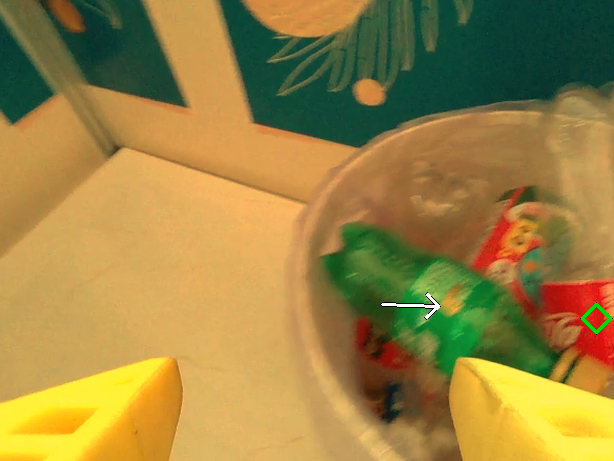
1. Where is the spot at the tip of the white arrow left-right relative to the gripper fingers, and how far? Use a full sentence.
Taken left-right from the claw, the spot at the tip of the white arrow is located 6.5 centimeters to the right.
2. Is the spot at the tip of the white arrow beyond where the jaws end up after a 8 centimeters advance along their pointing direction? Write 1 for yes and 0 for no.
1
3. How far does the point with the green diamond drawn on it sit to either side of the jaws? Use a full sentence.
The sideways correction needed to align the end effector with the point with the green diamond drawn on it is 14.8 centimeters to the right.
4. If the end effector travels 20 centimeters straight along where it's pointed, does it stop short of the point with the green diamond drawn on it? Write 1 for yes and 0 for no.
0
